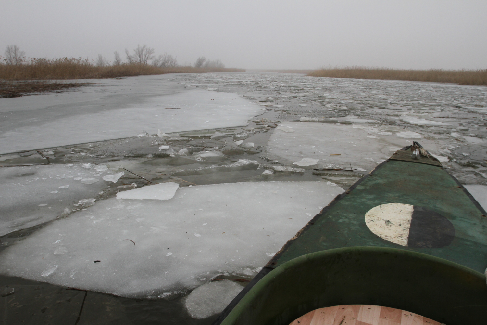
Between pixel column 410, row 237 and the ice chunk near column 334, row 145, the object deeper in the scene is the ice chunk near column 334, row 145.
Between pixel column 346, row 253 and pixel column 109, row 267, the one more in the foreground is pixel column 346, row 253.
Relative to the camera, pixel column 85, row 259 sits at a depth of 235 centimeters.
